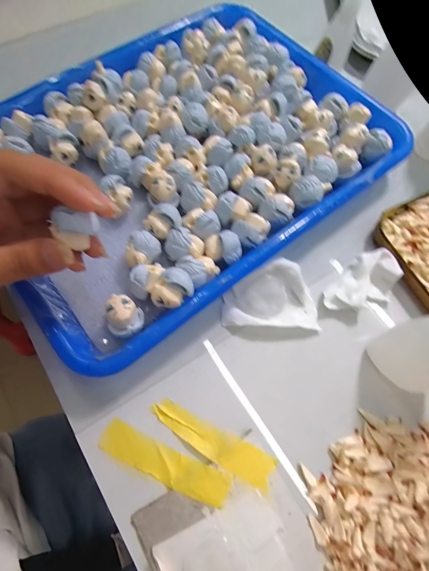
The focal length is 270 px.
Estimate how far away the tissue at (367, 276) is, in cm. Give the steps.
Edges: (389, 251), (330, 310)
Physical size ≈ 6.3 cm
Size in the image = sqrt((389 - 330)^2 + (310 - 251)^2) = 83 px
Distance from the camera = focal length * physical size / size in the image = 270 * 6.3 / 83 = 20.5 cm
